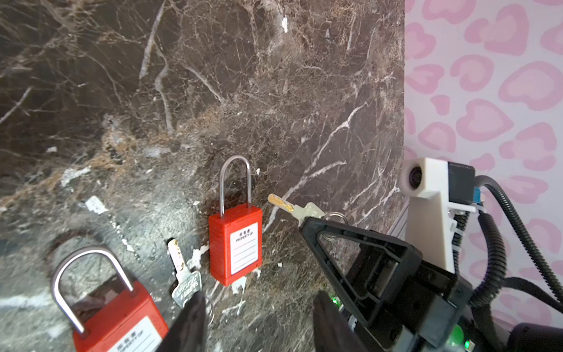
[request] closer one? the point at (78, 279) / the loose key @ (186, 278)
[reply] the point at (78, 279)
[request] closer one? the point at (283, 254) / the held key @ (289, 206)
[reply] the held key @ (289, 206)
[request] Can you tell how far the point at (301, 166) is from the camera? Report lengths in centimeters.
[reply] approximately 27.5 cm
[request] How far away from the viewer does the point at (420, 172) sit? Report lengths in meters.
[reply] approximately 0.237 m
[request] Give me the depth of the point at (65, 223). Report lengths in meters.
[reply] approximately 0.128 m
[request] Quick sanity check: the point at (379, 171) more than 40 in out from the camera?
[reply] no
